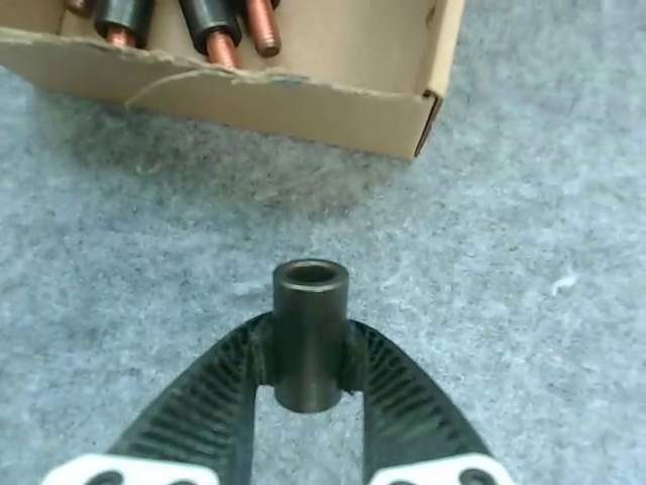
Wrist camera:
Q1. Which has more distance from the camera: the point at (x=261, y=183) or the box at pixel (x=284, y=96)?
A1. The point at (x=261, y=183).

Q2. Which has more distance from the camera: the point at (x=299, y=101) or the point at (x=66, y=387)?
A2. The point at (x=66, y=387).

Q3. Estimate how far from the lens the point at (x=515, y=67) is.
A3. 17.3 cm.

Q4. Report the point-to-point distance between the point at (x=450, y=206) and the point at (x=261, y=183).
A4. 7.1 cm.

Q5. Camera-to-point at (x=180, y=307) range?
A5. 16.7 cm.

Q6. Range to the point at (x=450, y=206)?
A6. 16.7 cm.

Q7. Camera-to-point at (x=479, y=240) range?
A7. 16.5 cm.

